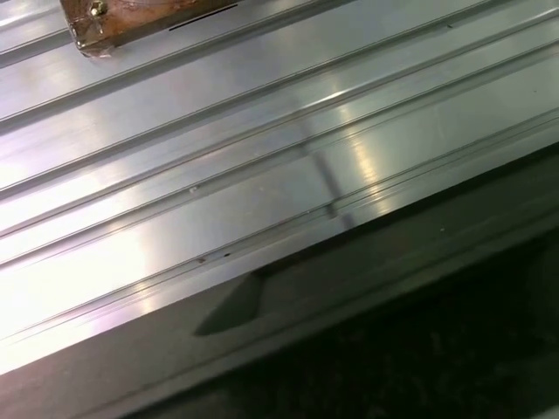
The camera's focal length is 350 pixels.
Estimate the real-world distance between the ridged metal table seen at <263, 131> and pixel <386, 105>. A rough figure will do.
about 8 cm

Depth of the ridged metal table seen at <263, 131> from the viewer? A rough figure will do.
about 21 cm

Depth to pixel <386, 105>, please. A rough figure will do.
about 22 cm

